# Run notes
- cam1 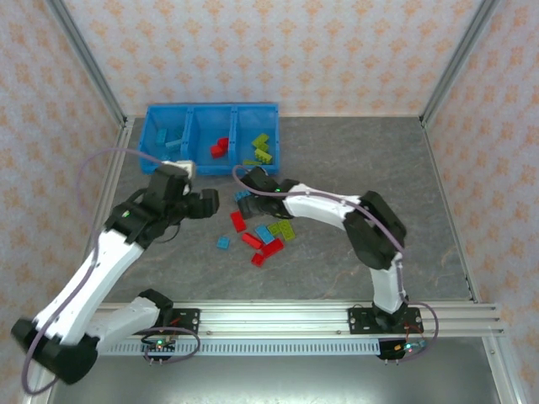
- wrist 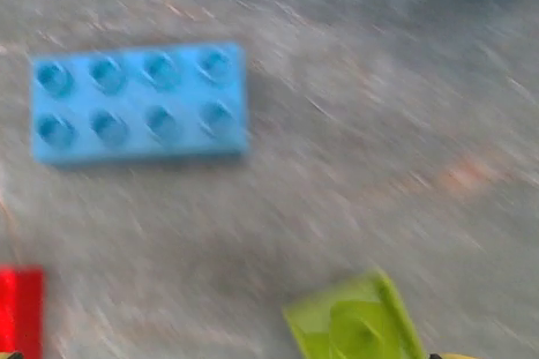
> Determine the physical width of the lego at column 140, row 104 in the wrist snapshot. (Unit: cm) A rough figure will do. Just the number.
3
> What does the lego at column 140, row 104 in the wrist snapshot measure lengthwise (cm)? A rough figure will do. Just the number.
6
